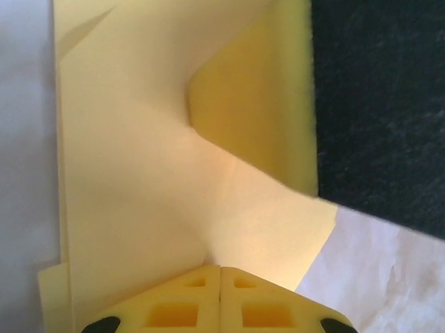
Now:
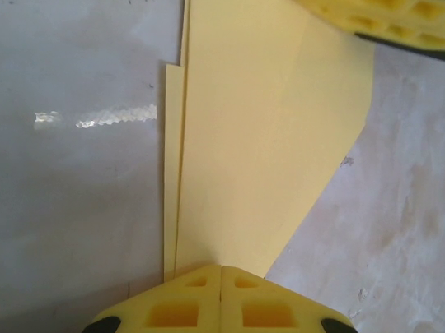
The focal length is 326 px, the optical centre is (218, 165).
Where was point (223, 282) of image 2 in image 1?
on the gripper
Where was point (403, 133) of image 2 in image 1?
hidden
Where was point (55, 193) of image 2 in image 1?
out of view
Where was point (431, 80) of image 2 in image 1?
hidden
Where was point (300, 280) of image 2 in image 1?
out of view
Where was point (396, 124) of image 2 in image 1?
hidden
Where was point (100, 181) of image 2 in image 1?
out of view
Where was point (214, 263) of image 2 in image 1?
moved
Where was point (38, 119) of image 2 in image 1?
out of view
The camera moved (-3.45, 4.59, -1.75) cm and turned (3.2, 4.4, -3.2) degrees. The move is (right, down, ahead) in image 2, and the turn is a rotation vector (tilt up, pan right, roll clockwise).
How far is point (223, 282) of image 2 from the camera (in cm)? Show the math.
Same point in image 1: it moves with the camera, so can't triangulate
Estimated depth ≈ 8.0 cm
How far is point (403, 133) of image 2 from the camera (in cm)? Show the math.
Same point in image 1: hidden, so can't triangulate
Estimated depth ≈ 16.7 cm
